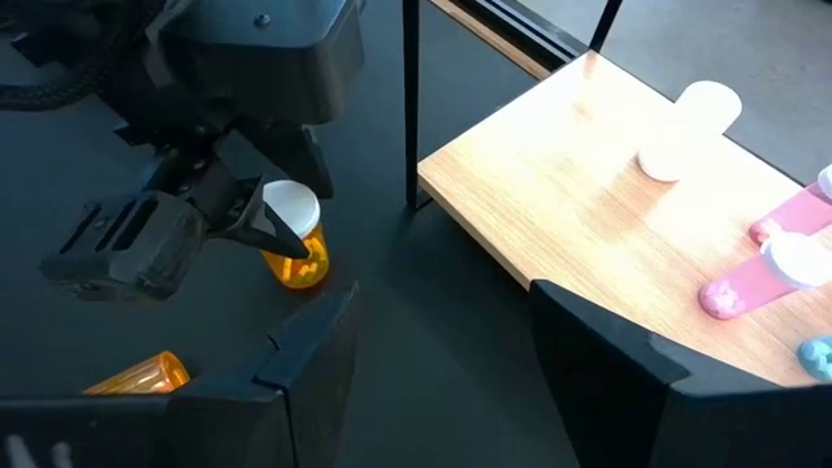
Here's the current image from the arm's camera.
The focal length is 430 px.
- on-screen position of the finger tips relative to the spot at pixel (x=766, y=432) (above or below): Above.
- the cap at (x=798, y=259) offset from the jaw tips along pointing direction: 3.2 in.
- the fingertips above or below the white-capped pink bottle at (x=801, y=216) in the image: Below.
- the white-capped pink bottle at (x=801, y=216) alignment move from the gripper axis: Right: 8.3 in, down: 0.8 in.
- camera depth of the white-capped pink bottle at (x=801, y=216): 9.4 in.
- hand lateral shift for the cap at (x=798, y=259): Right: 6.5 in.
